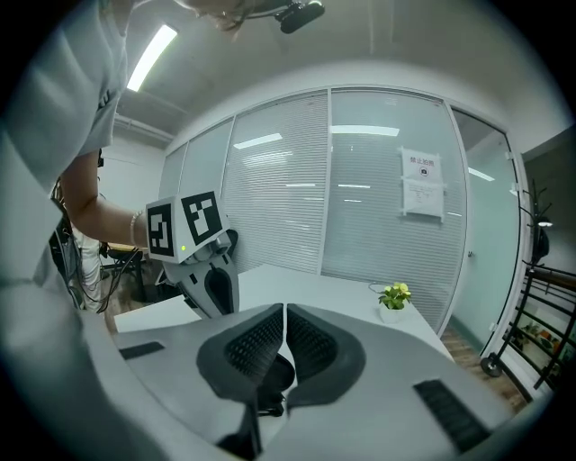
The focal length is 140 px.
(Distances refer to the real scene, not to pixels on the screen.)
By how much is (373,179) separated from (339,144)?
358mm

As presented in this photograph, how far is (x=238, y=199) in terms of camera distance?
3.936ft

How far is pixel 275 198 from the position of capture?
105.7 cm

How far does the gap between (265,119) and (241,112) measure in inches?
16.37

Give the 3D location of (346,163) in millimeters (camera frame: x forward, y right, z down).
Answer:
(851, 417, -504)

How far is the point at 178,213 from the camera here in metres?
0.104

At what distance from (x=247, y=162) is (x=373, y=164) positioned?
1053mm

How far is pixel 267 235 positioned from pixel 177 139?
2.708 m

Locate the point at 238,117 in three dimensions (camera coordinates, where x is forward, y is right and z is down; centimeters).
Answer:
(122.4, -57.1, -134.7)

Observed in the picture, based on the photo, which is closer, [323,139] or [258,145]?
[323,139]

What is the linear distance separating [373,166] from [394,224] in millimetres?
418

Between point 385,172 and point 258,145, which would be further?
point 258,145

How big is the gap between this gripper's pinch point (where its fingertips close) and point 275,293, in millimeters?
561

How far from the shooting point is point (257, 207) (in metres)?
1.123

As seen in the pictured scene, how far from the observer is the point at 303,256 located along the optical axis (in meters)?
0.981

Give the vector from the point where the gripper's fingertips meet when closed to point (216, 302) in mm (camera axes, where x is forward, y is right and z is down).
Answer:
(52, -88, 38)

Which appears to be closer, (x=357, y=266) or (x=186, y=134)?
(x=357, y=266)

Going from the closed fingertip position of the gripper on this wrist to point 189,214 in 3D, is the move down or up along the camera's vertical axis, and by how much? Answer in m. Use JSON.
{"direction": "up", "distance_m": 0.073}

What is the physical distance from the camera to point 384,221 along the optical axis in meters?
0.774

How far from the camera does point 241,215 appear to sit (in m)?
1.190

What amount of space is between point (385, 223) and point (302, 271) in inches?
25.96

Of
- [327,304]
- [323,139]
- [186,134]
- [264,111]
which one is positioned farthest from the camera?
[186,134]

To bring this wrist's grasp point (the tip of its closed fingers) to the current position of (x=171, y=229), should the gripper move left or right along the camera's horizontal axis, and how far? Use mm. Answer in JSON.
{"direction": "left", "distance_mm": 99}

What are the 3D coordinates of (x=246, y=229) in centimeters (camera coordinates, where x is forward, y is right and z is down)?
(117.2, -36.8, -4.9)

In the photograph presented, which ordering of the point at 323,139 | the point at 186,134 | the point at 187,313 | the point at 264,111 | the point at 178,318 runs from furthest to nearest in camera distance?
the point at 186,134 > the point at 264,111 > the point at 323,139 > the point at 187,313 > the point at 178,318

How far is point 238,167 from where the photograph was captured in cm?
120.5

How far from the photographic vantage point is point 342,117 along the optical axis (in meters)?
0.833
